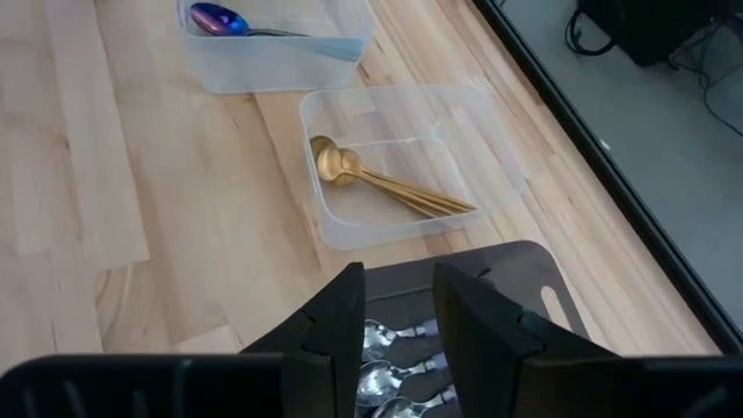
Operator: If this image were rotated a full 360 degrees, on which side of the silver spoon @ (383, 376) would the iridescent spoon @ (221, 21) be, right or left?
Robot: left
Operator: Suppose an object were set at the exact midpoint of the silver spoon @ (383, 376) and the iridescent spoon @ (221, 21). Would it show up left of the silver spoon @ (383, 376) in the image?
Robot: yes
